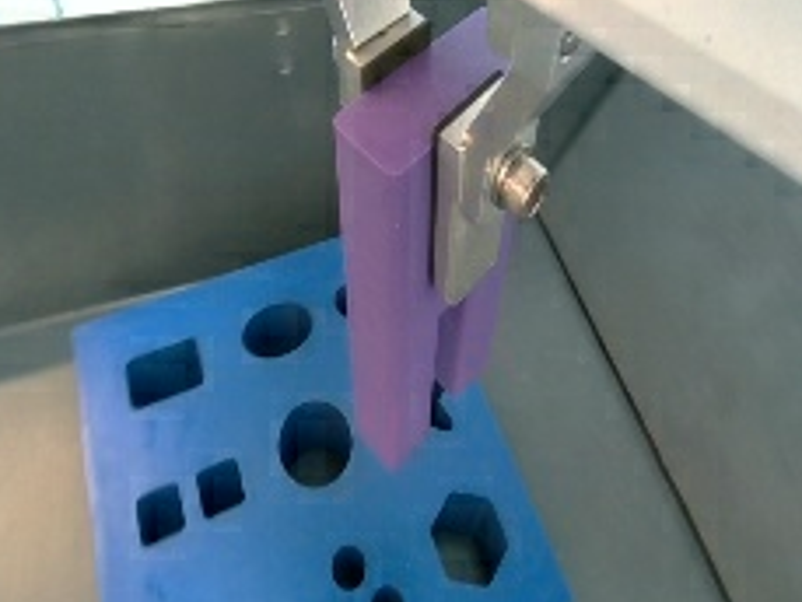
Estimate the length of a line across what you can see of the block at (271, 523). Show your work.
Physical size: about 22.8 cm
Endpoints: (100, 581), (505, 446)
Size in pixels = sqrt((505 - 100)^2 + (581 - 446)^2) = 427 px
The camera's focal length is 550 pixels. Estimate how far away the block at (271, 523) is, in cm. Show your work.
Depth = focal length * physical size / size in pixels = 550 * 22.8 / 427 = 29.4 cm
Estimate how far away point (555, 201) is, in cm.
47.9
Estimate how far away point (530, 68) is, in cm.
10.5
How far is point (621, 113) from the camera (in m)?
0.444
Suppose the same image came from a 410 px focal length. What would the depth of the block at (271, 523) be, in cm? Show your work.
Depth = focal length * physical size / size in pixels = 410 * 22.8 / 427 = 21.9 cm
